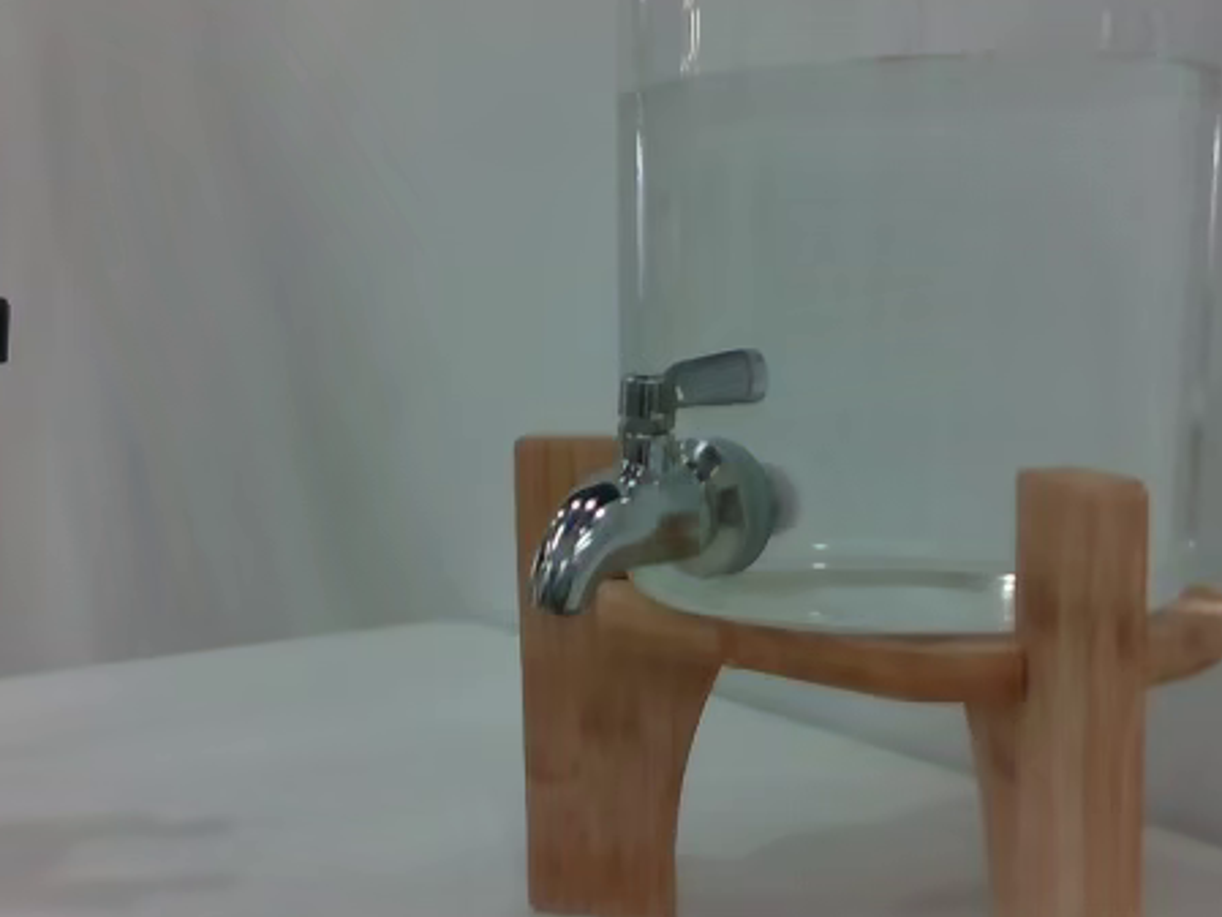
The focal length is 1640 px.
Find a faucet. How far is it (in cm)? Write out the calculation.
Pixel: (687, 502)
Edge pixels: (623, 383), (669, 562)
Span in pixels = sqrt((669 - 623)^2 + (562 - 383)^2) = 185 px
True span: about 4.4 cm
Distance from the camera = focal length * true span / span in pixels = 1640 * 4.4 / 185 = 39.0 cm
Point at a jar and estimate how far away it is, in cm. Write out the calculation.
Pixel: (918, 164)
Edge pixels: (624, 276), (1209, 276)
Span in pixels = 1209 - 624 = 585 px
True span: about 14.4 cm
Distance from the camera = focal length * true span / span in pixels = 1640 * 14.4 / 585 = 40.4 cm
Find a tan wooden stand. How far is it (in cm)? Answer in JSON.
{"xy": [616, 678], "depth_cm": 47.8}
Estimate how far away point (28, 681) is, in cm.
83.6
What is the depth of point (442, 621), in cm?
97.2
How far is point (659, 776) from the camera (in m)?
0.483
